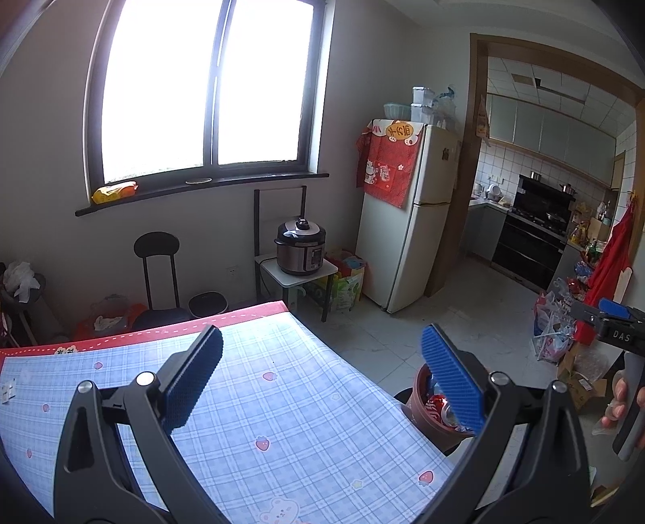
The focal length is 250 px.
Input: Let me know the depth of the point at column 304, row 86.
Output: 4.6 feet.
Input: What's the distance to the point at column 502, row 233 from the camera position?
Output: 8.2 feet.
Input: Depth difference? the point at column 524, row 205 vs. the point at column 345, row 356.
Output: 3.4 feet.
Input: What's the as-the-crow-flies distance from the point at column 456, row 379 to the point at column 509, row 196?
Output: 12.4 feet.
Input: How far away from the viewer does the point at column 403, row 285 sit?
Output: 5.6 feet.
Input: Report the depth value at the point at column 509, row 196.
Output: 8.8 feet.
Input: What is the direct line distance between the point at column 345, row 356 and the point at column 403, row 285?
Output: 2.2 feet.
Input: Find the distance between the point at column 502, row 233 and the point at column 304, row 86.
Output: 9.0 feet.
